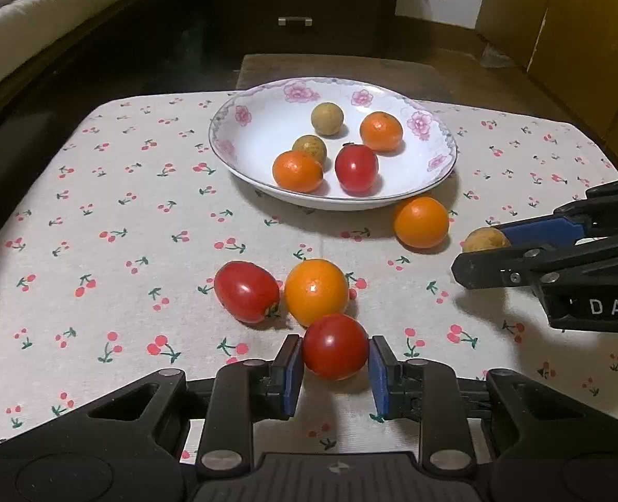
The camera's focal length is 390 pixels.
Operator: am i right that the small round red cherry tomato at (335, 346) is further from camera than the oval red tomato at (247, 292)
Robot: no
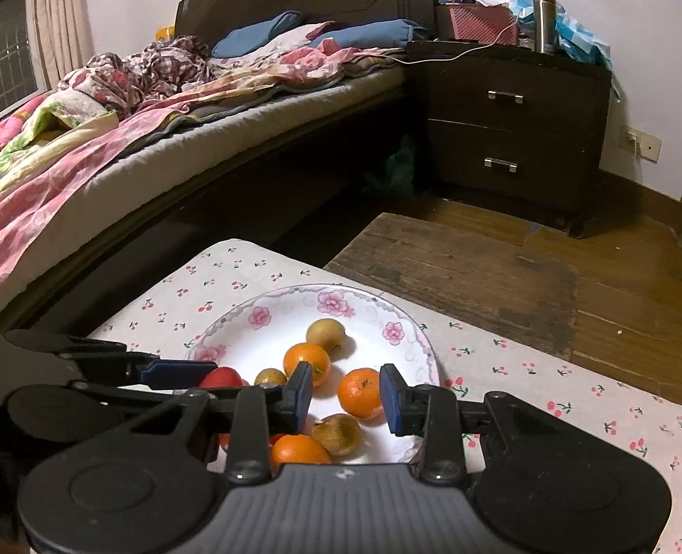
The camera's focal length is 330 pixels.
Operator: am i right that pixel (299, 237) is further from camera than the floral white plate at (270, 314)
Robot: yes
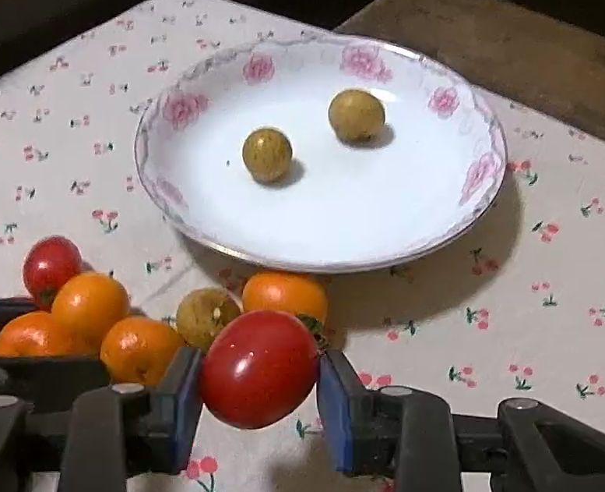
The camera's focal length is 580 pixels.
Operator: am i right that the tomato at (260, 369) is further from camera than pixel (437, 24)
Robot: no
